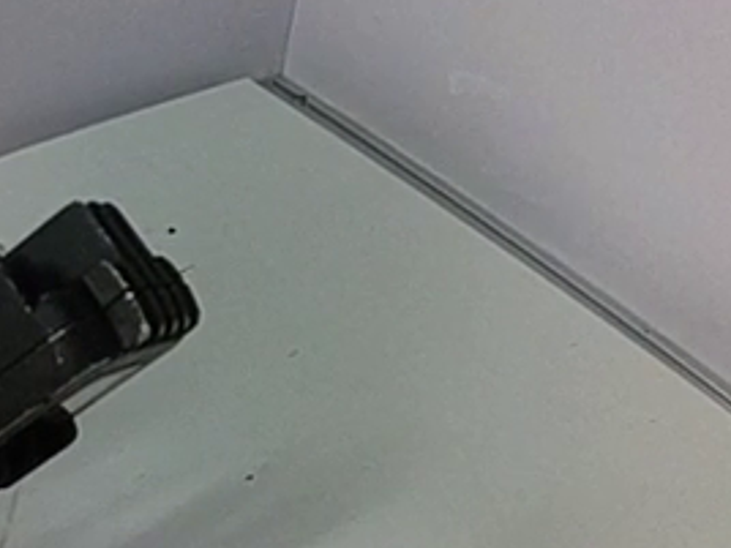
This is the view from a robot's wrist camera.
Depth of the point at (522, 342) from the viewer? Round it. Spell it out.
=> Twenty inches.
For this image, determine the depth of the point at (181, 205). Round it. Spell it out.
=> Twenty-two inches.
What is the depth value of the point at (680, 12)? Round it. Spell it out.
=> Nineteen inches.
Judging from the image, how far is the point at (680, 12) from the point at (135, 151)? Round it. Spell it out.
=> Fourteen inches.
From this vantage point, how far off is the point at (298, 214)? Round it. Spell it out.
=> Twenty-two inches.
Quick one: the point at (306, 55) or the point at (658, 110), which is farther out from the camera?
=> The point at (306, 55).
